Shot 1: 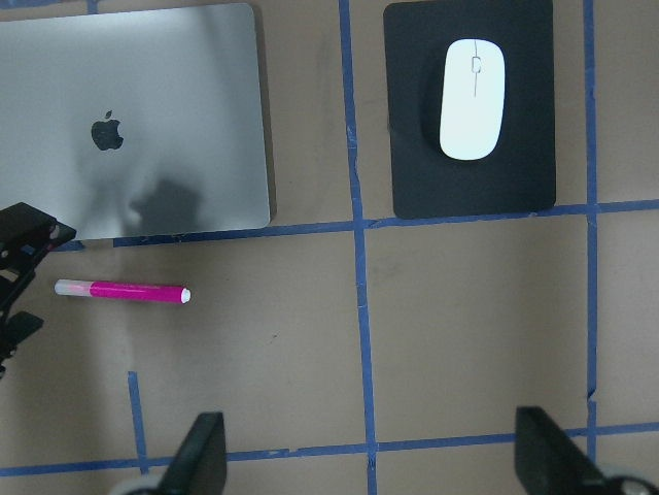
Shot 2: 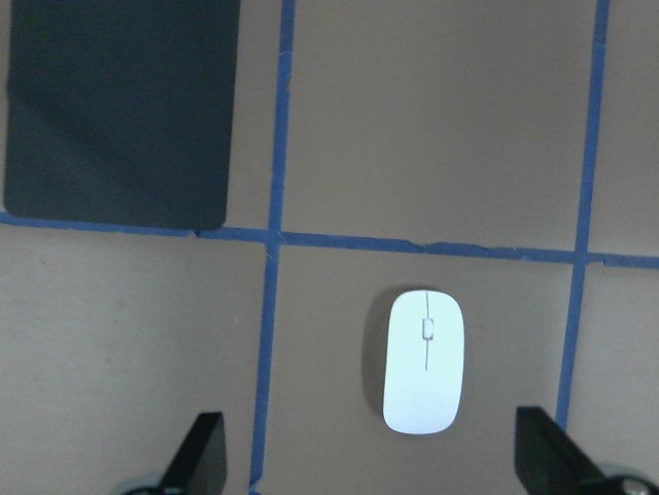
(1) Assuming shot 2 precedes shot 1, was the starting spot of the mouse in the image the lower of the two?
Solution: yes
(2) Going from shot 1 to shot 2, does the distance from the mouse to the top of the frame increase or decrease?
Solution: increase
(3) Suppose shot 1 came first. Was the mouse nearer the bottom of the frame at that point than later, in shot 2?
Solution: no
